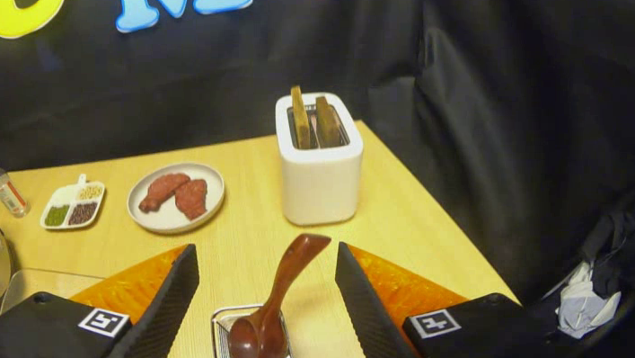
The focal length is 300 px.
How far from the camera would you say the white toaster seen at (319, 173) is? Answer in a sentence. In this image, the depth of the white toaster seen at (319, 173) is roughly 40.2 cm.
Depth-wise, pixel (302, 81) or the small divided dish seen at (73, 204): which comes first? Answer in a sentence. Of pixel (302, 81) and the small divided dish seen at (73, 204), the one in front from the camera's view is the small divided dish seen at (73, 204).
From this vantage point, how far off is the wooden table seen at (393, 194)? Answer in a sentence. The z-distance from the camera to the wooden table seen at (393, 194) is 53.5 cm.
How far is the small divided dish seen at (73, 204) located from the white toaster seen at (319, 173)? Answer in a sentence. The vector from the small divided dish seen at (73, 204) to the white toaster seen at (319, 173) has a length of 54.6 cm.
